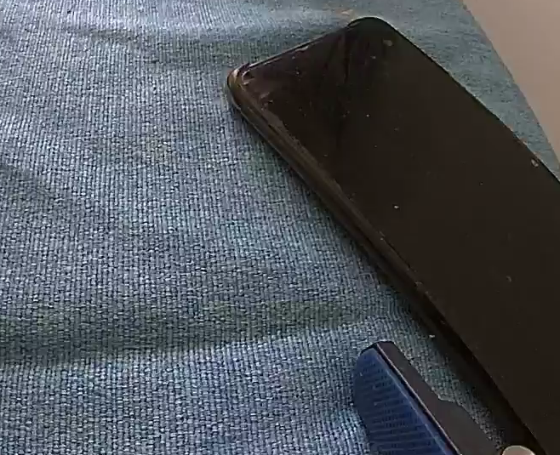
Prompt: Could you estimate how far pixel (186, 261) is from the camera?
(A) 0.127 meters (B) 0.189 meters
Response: (A)

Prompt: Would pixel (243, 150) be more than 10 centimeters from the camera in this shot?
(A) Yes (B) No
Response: (A)

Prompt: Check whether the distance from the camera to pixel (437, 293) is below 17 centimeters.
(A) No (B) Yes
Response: (B)

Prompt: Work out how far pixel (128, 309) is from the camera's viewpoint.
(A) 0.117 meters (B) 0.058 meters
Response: (A)

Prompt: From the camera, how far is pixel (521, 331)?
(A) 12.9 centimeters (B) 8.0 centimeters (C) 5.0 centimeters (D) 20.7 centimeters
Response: (A)

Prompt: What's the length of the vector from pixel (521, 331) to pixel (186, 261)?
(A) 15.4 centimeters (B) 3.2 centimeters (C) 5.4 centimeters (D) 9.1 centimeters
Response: (D)

